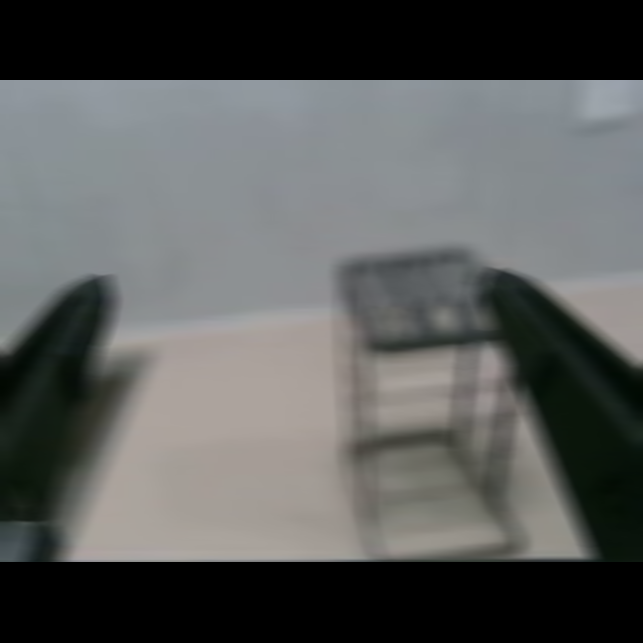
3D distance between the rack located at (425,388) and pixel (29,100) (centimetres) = 71.6
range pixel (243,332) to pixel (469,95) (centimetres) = 51.4
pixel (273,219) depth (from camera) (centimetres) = 81.7
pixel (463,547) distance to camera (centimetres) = 40.7
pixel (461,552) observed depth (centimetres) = 40.5
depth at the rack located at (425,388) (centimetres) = 63.9
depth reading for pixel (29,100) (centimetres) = 70.5
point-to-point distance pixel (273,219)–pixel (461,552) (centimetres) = 57.4
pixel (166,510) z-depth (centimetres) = 45.6
